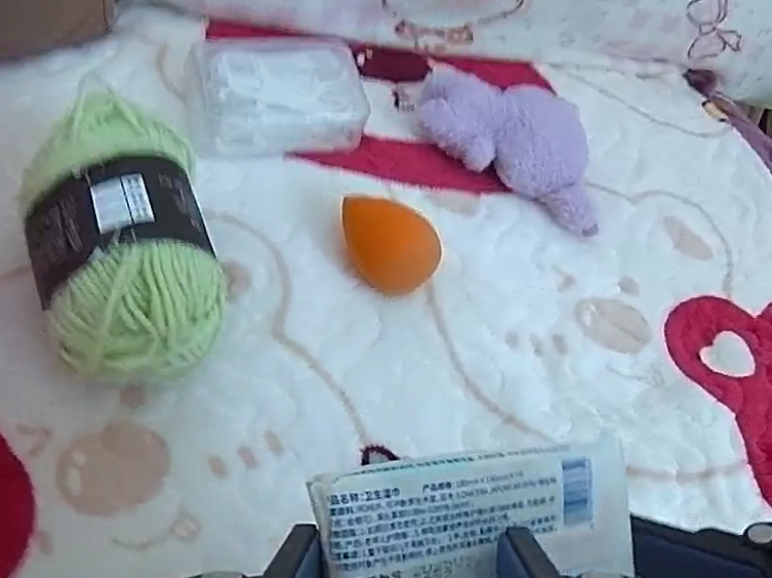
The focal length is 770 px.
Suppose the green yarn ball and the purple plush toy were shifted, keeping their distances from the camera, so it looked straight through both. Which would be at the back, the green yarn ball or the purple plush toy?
the purple plush toy

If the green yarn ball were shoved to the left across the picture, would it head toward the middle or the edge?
the edge

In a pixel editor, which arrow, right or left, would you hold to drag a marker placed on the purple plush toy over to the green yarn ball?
left

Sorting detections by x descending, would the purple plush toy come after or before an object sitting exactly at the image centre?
before

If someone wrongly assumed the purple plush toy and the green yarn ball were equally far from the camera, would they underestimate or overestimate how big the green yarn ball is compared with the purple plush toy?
overestimate

